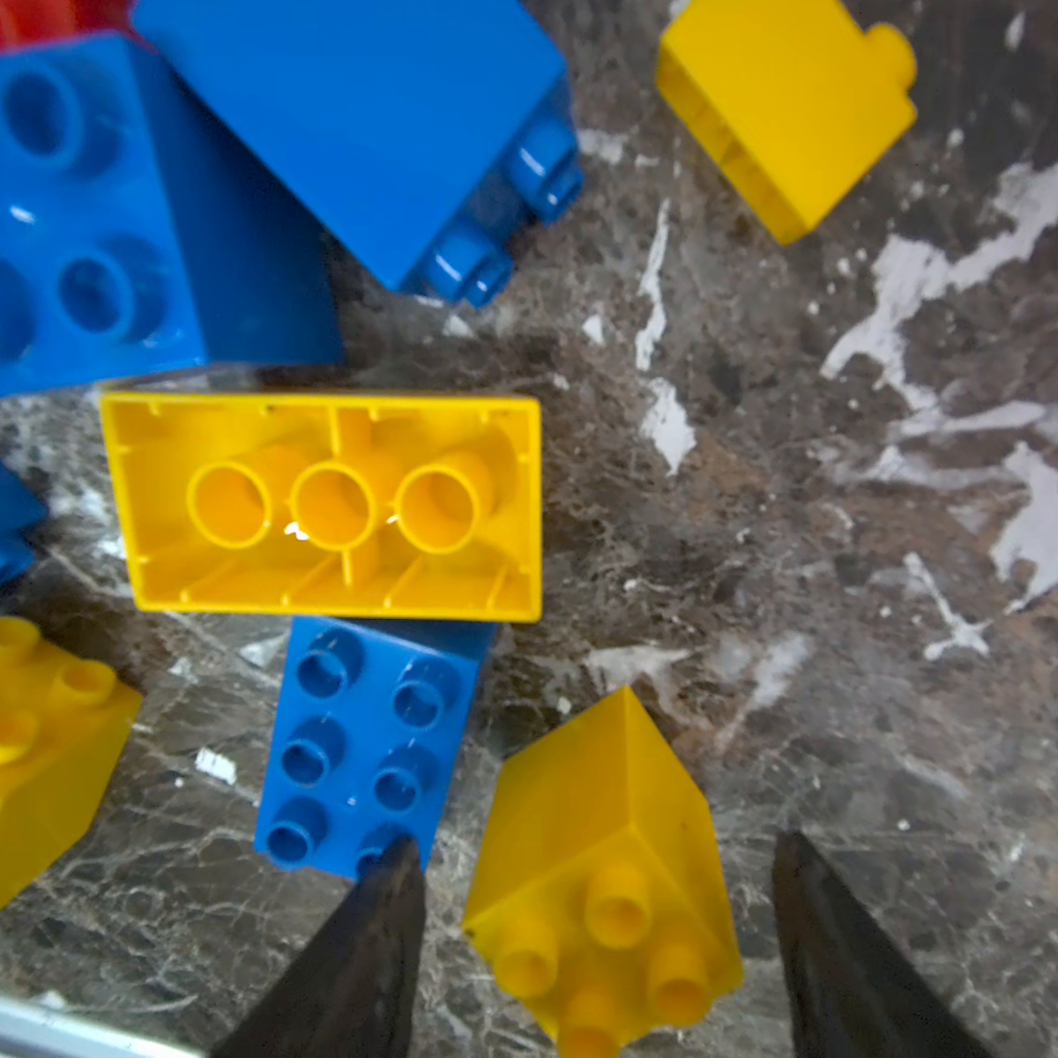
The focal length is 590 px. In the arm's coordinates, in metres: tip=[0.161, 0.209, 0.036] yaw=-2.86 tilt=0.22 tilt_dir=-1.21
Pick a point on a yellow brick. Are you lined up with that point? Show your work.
Yellow brick: pixel (601, 805)
Spot straight below the gripper: (596, 868)
Error right in the picture ≈ 0.000 m
Error up in the picture ≈ 0.011 m
Picture right, in the arm's axes = (cos(yaw), sin(yaw)) = (cos(-2.86), sin(-2.86)) = (-0.961, -0.278)
Picture up, in the arm's axes = (-sin(yaw), cos(yaw)) = (0.278, -0.961)
Move = error right * picture right + error up * picture up = 0.000 * (-0.961, -0.278) + 0.011 * (0.278, -0.961) = (0.003, -0.011) m
Goal = tip + move = (0.161, 0.209) + (0.003, -0.011) = (0.164, 0.198) m
Distance to move = sqrt(0.003^2 + (-0.011)^2) = 0.011 m
Lined up (within 0.02 m)? 0.011 < 0.02, so yes
